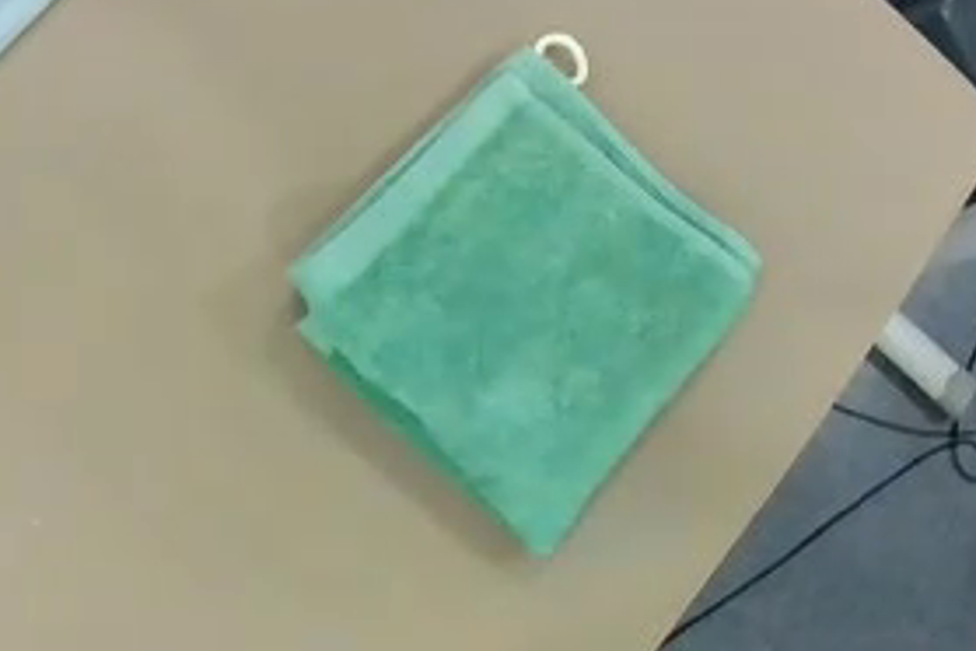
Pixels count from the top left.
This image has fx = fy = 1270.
Input: Give your best guess for how wide the green towel near column 526, row 288 is. No need to be exact. Answer in a sentence.
Output: The green towel near column 526, row 288 is roughly 7 inches across.
Input: The small white loop tag near column 557, row 47 is how far from the camera? No need to be exact. Answer in a sentence.
Output: The small white loop tag near column 557, row 47 is at a depth of 25 inches.
Input: Checking: how far is the green towel near column 526, row 288 from the small white loop tag near column 557, row 47? No need to be exact. Answer in a sentence.
Output: The distance separating the green towel near column 526, row 288 and the small white loop tag near column 557, row 47 is roughly 5 inches.
